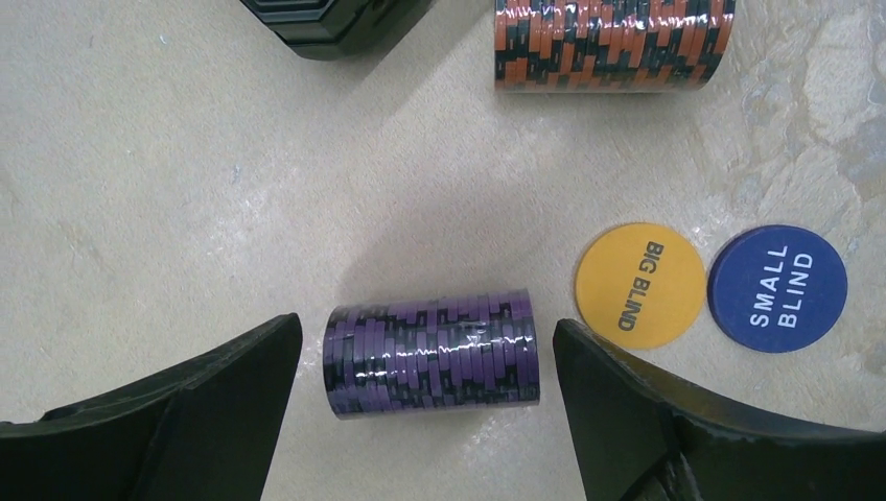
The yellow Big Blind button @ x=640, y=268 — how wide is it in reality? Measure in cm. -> 4.8 cm or so.
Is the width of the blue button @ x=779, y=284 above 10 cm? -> no
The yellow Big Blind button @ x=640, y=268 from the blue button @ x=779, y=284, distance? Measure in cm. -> About 5.1 cm apart.
